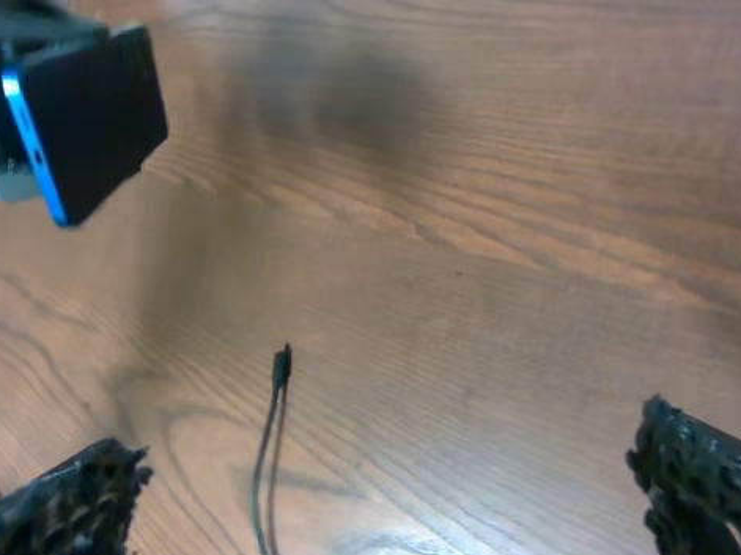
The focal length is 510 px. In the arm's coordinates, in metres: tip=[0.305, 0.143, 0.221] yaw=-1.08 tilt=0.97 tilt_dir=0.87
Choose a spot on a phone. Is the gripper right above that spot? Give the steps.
Phone: pixel (103, 109)
Where the gripper would land: (567, 506)
Offset right in the image: about -0.175 m
Offset up in the image: about 0.190 m
Image right, in the arm's axes = (cos(yaw), sin(yaw)) = (cos(-1.08), sin(-1.08)) = (0.471, -0.882)
Image up, in the arm's axes = (-sin(yaw), cos(yaw)) = (0.882, 0.471)
Move = offset right * image right + offset up * image up = -0.175 * (0.471, -0.882) + 0.190 * (0.882, 0.471) = (0.085, 0.244) m
New position = tip + move = (0.305, 0.143) + (0.085, 0.244) = (0.390, 0.387) m
Length of the move = sqrt(0.085^2 + 0.244^2) = 0.258 m
Lined up (within 0.02 m)? 0.258 >= 0.02, so no
